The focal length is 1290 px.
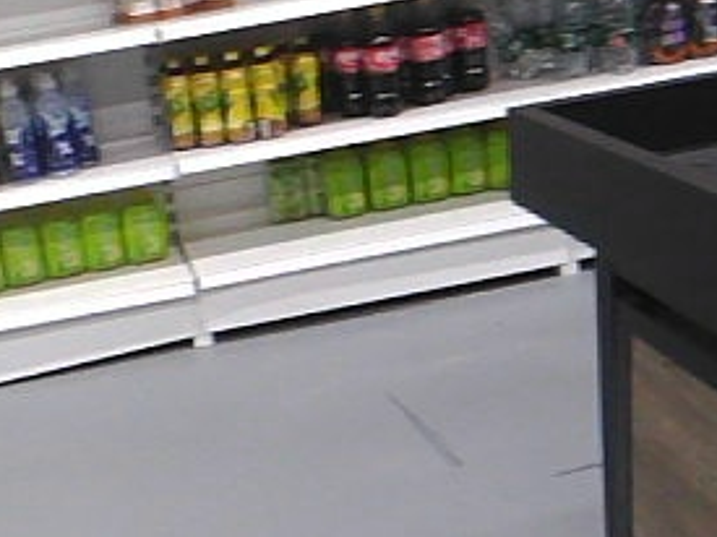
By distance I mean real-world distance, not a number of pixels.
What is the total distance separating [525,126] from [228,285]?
72.56 inches

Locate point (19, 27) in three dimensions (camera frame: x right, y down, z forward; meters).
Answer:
(-0.798, -0.568, 3.014)

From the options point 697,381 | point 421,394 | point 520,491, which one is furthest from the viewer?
point 421,394

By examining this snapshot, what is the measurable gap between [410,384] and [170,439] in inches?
19.77

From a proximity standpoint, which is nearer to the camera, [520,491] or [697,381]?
[697,381]

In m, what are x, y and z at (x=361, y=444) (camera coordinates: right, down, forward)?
(0.003, 0.326, 2.367)

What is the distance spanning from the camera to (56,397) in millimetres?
2736

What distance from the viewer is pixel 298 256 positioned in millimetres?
2968

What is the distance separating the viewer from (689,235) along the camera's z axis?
3.113ft

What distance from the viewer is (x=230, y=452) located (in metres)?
2.385

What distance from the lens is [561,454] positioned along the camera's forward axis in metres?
2.278

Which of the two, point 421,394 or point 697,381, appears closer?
point 697,381

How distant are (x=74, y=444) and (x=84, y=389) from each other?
0.277 meters

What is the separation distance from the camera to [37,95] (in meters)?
2.882

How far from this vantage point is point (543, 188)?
1127 mm

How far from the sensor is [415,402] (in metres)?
2.529

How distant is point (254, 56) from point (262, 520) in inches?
47.53

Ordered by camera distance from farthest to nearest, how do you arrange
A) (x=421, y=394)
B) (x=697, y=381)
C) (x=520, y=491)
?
(x=421, y=394) > (x=520, y=491) > (x=697, y=381)

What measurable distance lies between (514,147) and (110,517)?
4.212ft

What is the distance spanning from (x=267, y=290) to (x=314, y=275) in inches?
4.57

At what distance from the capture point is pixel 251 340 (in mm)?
2920

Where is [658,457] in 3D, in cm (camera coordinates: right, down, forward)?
(27.0, 17.3, 119.8)
